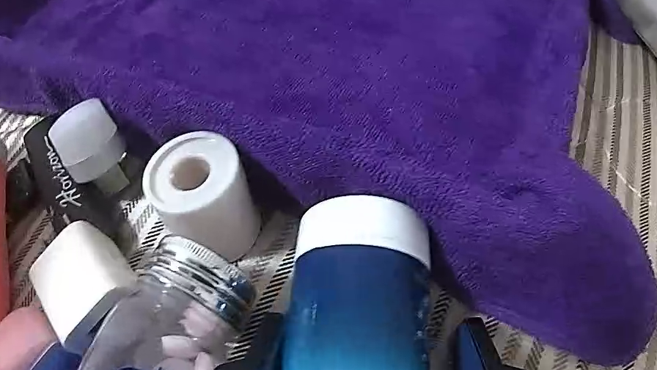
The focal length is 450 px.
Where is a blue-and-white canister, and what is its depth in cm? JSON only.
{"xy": [357, 368], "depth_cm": 8.8}
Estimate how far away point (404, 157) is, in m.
0.112
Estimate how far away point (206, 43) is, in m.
0.185
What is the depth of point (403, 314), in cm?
9.7
